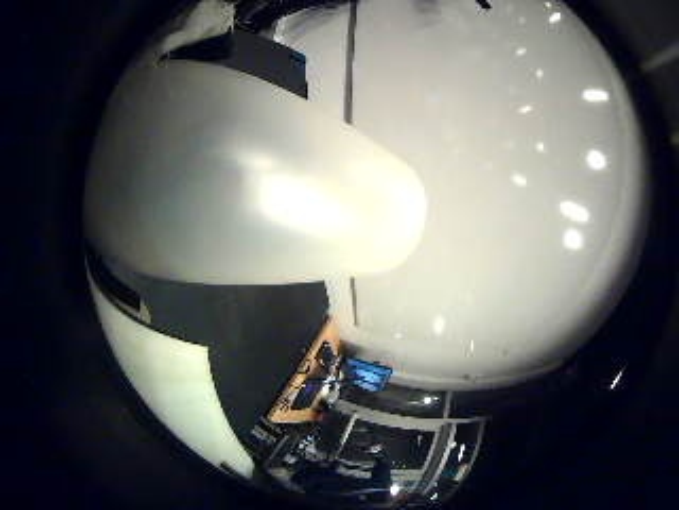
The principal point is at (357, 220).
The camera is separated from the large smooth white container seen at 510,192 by 38.1 cm.
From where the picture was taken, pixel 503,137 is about 32.9 cm away.
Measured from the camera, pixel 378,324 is 77.5 cm away.
